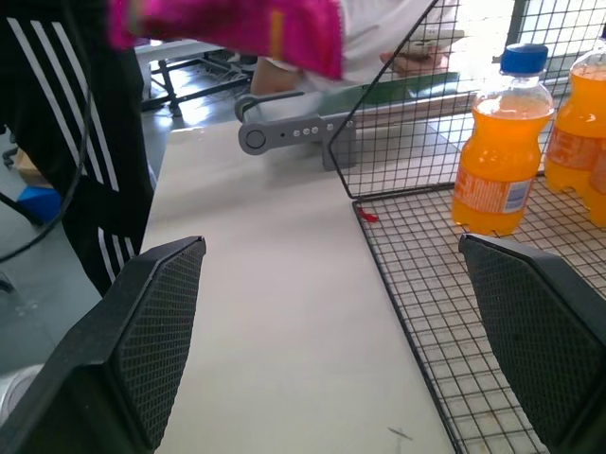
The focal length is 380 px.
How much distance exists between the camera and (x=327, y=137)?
44.7 cm

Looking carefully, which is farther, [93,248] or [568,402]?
[93,248]

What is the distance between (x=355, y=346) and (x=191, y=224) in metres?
0.231

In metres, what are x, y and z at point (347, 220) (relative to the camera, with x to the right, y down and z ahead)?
(0.049, -0.006, 0.384)

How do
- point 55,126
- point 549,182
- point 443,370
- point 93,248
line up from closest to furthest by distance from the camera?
point 443,370 → point 549,182 → point 55,126 → point 93,248

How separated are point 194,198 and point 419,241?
10.53 inches

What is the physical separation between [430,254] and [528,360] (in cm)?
26.7

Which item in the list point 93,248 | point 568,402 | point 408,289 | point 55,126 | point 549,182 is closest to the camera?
point 568,402

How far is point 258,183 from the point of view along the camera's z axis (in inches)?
18.30

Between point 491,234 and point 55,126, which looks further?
point 55,126

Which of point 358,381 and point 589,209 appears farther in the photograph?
point 589,209

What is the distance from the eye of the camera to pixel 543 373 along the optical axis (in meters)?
0.068

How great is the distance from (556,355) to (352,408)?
189mm

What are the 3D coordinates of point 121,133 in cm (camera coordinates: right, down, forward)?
(-28.7, -15.0, 60.1)

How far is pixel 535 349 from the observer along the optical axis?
7.1cm

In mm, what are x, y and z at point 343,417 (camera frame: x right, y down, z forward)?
(26, 117, 227)

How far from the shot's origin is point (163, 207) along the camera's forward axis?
447mm

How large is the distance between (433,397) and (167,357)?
20.8 cm

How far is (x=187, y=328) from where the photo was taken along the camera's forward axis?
0.277 feet

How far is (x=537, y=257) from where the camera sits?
75 millimetres

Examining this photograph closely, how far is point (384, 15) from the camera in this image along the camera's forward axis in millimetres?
731

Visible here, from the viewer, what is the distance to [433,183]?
1.365ft
